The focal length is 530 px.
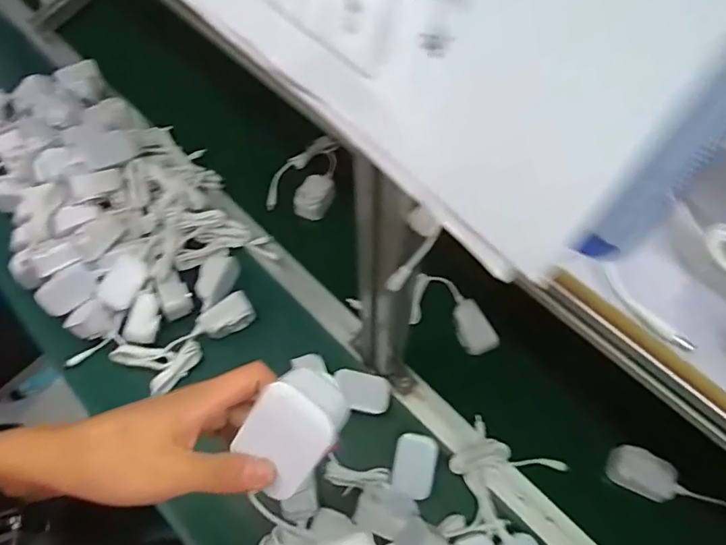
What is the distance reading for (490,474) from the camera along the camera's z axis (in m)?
0.640

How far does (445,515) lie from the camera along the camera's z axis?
609 mm

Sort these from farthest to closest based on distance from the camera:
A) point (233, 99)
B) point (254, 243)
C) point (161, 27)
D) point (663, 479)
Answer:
1. point (233, 99)
2. point (161, 27)
3. point (254, 243)
4. point (663, 479)

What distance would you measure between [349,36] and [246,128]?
1149mm

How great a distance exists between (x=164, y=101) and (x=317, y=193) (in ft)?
1.712

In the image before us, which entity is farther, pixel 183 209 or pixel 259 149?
pixel 259 149

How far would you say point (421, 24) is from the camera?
9.0 cm

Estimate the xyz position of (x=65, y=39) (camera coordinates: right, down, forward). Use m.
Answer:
(-0.569, -0.446, 1.005)

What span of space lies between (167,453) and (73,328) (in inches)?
19.25

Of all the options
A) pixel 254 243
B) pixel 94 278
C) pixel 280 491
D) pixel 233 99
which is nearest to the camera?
pixel 280 491

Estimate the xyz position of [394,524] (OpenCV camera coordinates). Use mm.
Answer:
(34, 271, 565)

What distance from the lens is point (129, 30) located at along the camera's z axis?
1.032 m

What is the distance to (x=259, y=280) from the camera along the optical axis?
2.572 ft

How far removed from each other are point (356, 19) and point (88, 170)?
736 mm

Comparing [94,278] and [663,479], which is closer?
[663,479]

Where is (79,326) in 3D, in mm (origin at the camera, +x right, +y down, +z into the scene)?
(-368, 71, 683)

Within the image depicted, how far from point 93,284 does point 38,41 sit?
58.2 centimetres

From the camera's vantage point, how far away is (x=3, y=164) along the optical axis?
2.635 ft

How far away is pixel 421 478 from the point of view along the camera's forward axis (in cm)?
60.3

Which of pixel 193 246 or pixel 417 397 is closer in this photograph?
pixel 417 397

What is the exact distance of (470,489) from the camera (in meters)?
0.611

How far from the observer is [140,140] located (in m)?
0.835

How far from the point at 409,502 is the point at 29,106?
820mm
